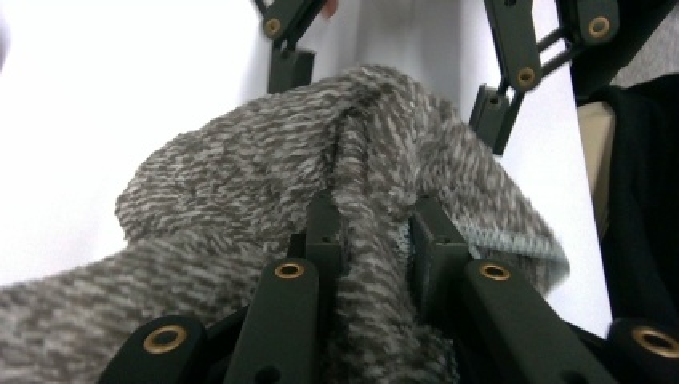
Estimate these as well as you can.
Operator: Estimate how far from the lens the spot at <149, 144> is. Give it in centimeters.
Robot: 17.5 centimeters
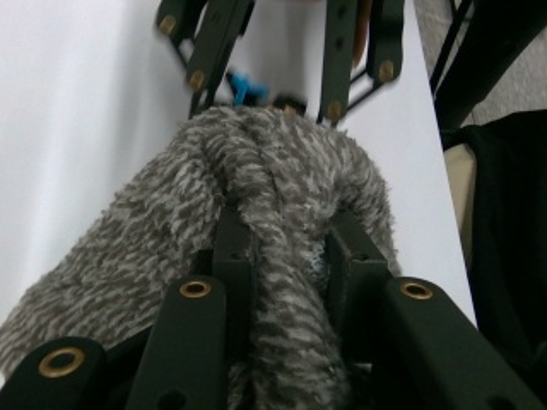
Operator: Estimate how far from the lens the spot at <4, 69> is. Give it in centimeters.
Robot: 19.9 centimeters
